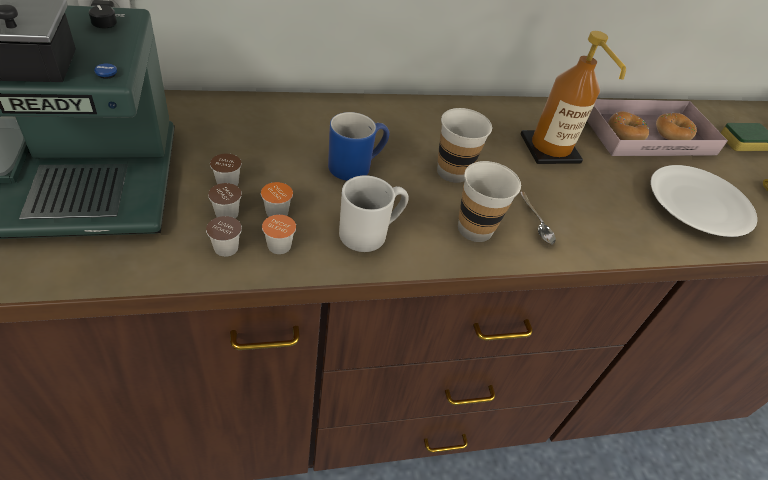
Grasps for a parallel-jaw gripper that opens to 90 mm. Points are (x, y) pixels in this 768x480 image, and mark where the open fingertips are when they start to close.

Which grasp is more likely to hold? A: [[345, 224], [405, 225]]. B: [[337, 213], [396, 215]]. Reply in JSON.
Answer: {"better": "B", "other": "slips"}

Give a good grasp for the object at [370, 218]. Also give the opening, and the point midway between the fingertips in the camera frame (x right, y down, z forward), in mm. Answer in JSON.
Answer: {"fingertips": [[337, 203], [395, 211]], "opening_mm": 90, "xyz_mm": [-27, -50, 847]}

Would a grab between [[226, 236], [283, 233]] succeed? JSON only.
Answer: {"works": false, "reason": "finger_hits_object"}

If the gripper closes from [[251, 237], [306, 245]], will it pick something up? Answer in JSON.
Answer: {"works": true}

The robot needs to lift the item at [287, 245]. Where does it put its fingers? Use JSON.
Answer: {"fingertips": [[255, 240], [302, 240]]}

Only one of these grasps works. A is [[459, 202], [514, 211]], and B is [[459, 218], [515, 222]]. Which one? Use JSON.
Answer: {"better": "A", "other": "slips"}

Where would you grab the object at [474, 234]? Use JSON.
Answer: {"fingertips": [[455, 195], [507, 216]]}

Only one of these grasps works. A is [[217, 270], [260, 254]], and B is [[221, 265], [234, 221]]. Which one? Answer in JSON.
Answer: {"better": "B", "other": "misses"}

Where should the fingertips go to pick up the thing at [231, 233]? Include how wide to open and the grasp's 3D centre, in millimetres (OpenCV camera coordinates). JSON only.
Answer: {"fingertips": [[201, 245], [249, 239]], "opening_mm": 71, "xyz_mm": [-239, 4, 832]}

